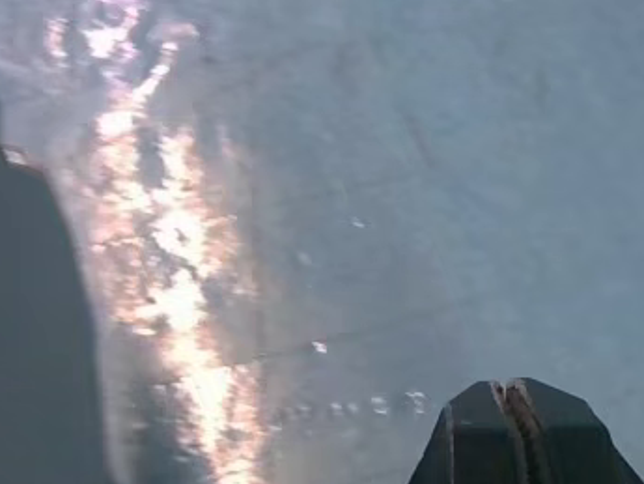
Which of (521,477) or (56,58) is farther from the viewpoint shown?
(56,58)

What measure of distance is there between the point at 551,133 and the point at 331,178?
0.239ft

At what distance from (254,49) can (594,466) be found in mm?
185

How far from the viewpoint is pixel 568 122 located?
0.756 ft

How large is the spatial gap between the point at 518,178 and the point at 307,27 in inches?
3.12

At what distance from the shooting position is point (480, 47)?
9.51 inches

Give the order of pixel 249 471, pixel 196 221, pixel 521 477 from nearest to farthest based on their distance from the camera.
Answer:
pixel 521 477 < pixel 249 471 < pixel 196 221

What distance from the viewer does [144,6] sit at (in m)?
0.228

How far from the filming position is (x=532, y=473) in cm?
6.7

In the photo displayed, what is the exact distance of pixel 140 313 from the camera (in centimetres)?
18.5

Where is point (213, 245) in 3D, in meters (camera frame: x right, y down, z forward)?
(-0.027, 0.001, 0.196)

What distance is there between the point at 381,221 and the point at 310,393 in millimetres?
54

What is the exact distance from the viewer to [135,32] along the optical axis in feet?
0.732

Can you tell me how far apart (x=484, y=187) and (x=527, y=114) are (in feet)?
0.110

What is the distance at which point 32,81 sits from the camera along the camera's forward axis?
21.2 centimetres

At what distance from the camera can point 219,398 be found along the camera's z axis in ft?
0.575

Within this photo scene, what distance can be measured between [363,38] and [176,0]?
0.056 metres

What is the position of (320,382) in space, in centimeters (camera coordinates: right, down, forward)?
(0.0, 3.4, 17.9)

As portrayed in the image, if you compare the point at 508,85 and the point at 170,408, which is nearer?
the point at 170,408

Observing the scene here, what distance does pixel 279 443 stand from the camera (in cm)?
17.0

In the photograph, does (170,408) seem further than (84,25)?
No

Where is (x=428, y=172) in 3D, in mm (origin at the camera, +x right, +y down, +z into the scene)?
(31, -20, 215)

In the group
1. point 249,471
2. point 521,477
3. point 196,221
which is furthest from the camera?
point 196,221
